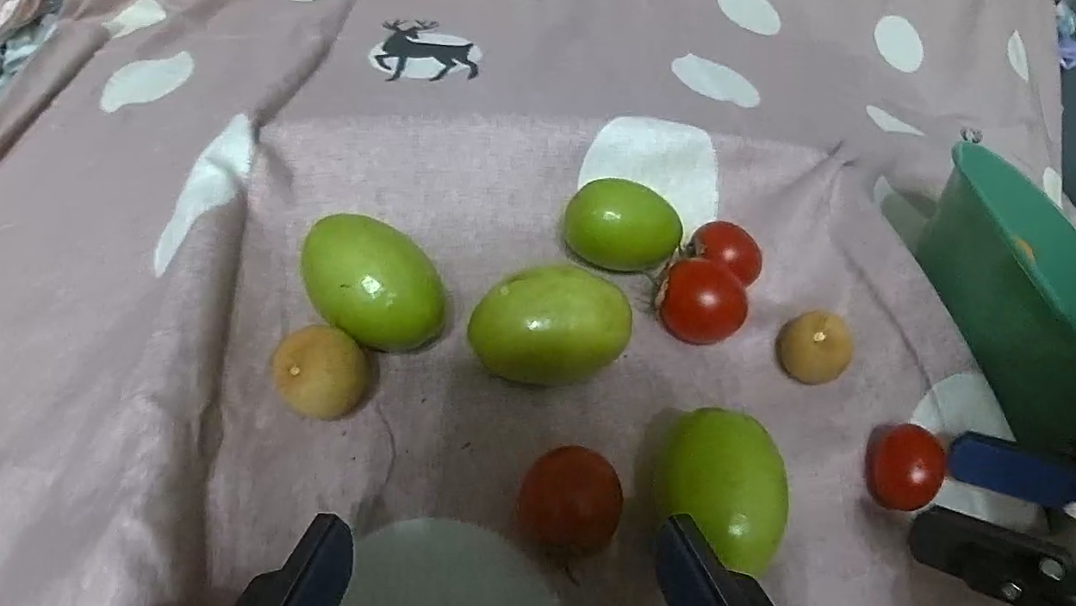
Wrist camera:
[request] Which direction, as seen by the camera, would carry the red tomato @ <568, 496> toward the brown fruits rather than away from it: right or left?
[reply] left
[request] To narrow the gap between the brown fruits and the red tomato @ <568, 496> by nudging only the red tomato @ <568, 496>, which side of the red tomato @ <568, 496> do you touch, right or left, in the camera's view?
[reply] right
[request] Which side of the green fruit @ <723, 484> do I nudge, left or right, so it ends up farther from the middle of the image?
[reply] left
